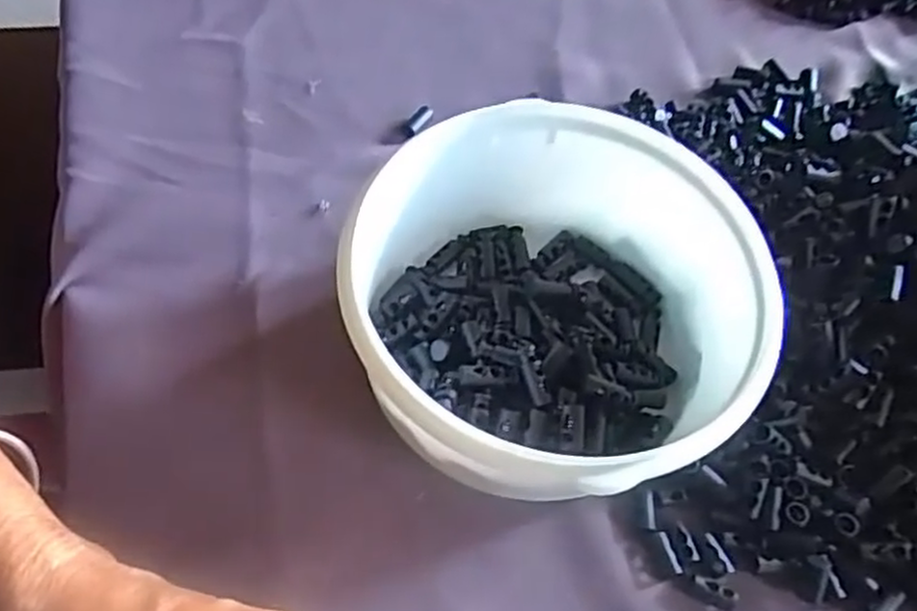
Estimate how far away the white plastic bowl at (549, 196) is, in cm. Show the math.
Edge pixels: (338, 298), (785, 301)
Physical span ≈ 18.7 cm
Span in the image = √((785 - 338)² + (301 - 298)²) = 447 px
Focal length ≈ 730 px
Depth = focal length · physical span / span in the image = 730 · 18.7 / 447 = 30.5 cm
